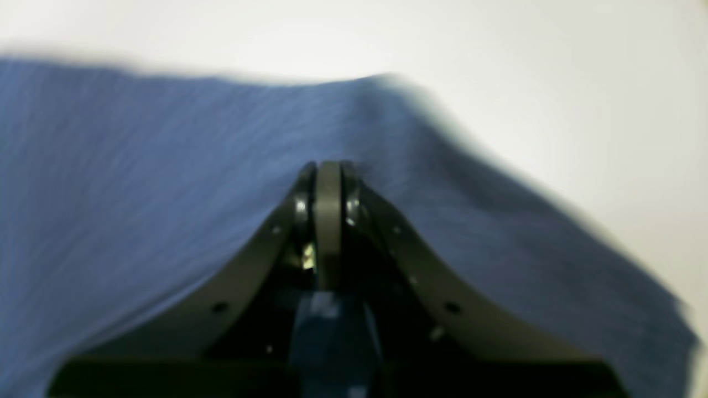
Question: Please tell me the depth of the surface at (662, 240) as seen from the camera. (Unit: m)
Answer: Depth: 0.14 m.

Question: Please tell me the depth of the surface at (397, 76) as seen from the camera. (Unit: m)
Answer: Depth: 0.16 m.

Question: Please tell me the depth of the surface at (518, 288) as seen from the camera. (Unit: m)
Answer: Depth: 0.13 m.

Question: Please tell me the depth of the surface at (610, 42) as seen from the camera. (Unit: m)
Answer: Depth: 0.16 m.

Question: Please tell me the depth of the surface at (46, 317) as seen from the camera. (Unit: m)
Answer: Depth: 0.13 m.

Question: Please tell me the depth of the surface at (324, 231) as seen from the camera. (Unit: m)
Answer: Depth: 0.09 m.

